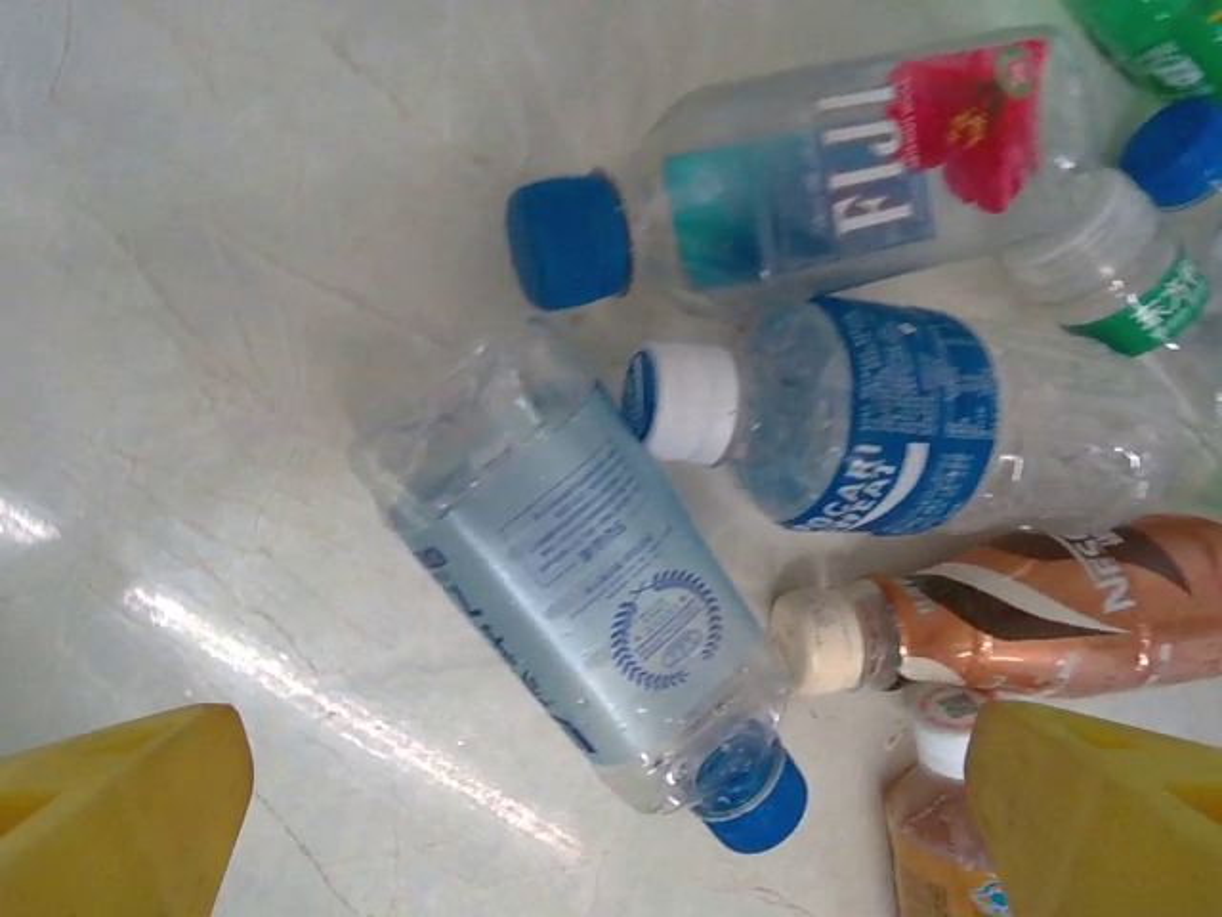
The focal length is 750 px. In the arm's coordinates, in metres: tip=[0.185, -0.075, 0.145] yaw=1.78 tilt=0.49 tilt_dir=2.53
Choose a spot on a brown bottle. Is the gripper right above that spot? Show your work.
Brown bottle: pixel (1051, 612)
Going straight down, the gripper lands at: (480, 587)
Gap right in the image ≈ 0.173 m
Gap up in the image ≈ -0.029 m
Image right, in the arm's axes = (cos(yaw), sin(yaw)) = (cos(1.78), sin(1.78)) = (-0.208, 0.978)
Image up, in the arm's axes = (-sin(yaw), cos(yaw)) = (-0.978, -0.208)
Move = gap right * image right + gap up * image up = 0.173 * (-0.208, 0.978) + (-0.029) * (-0.978, -0.208) = (-0.008, 0.175) m
Target = tip + move = (0.185, -0.075) + (-0.008, 0.175) = (0.177, 0.100) m
Length of the move = sqrt((-0.008)^2 + 0.175^2) = 0.175 m
Lined up (within 0.02 m)? 0.175 >= 0.02, so no
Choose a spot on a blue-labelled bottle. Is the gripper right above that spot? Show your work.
Blue-labelled bottle: pixel (862, 430)
Going straight down, the gripper lands at: (480, 587)
Gap right in the image ≈ 0.089 m
Gap up in the image ≈ 0.031 m
Image right, in the arm's axes = (cos(yaw), sin(yaw)) = (cos(1.78), sin(1.78)) = (-0.208, 0.978)
Image up, in the arm's axes = (-sin(yaw), cos(yaw)) = (-0.978, -0.208)
Move = gap right * image right + gap up * image up = 0.089 * (-0.208, 0.978) + 0.031 * (-0.978, -0.208) = (-0.049, 0.081) m
Target = tip + move = (0.185, -0.075) + (-0.049, 0.081) = (0.136, 0.006) m
Length of the move = sqrt((-0.049)^2 + 0.081^2) = 0.095 m
Lined up (within 0.02 m)? 0.095 >= 0.02, so no
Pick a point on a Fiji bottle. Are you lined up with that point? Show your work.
Fiji bottle: pixel (821, 172)
Going straight down, the gripper lands at: (480, 587)
Gap right in the image ≈ 0.082 m
Gap up in the image ≈ 0.091 m
Image right, in the arm's axes = (cos(yaw), sin(yaw)) = (cos(1.78), sin(1.78)) = (-0.208, 0.978)
Image up, in the arm's axes = (-sin(yaw), cos(yaw)) = (-0.978, -0.208)
Move = gap right * image right + gap up * image up = 0.082 * (-0.208, 0.978) + 0.091 * (-0.978, -0.208) = (-0.106, 0.061) m
Target = tip + move = (0.185, -0.075) + (-0.106, 0.061) = (0.079, -0.014) m
Length of the move = sqrt((-0.106)^2 + 0.061^2) = 0.122 m
Lined up (within 0.02 m)? 0.122 >= 0.02, so no
